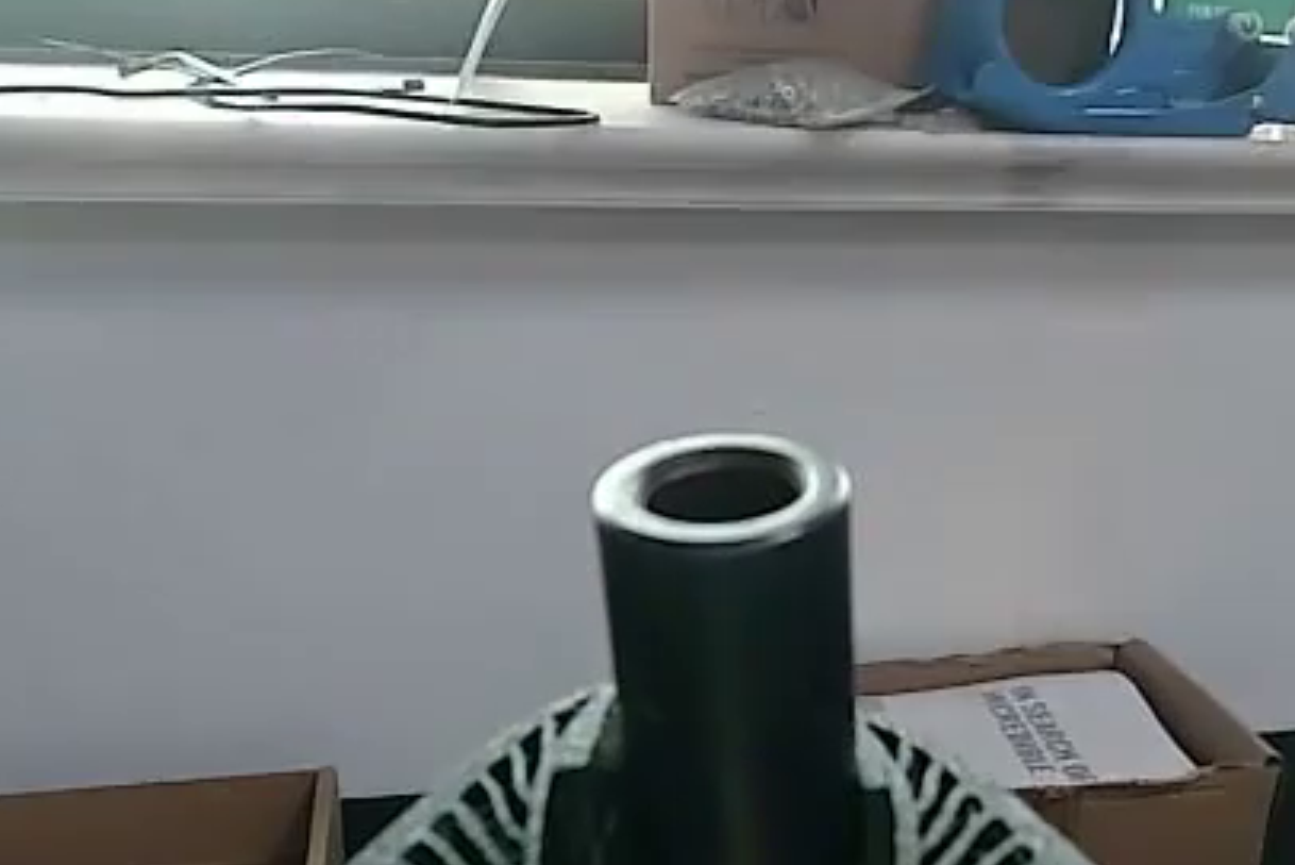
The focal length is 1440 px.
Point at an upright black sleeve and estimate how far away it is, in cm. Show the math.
Location: (719, 598)
Endpoints: (621, 690), (854, 684)
Size in the image = sqrt((854 - 621)^2 + (690 - 684)^2) = 233 px
Physical size: about 1.9 cm
Depth = focal length * physical size / size in the image = 1440 * 1.9 / 233 = 11.7 cm
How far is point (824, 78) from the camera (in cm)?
54.4
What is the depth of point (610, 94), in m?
0.558
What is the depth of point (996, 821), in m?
0.114
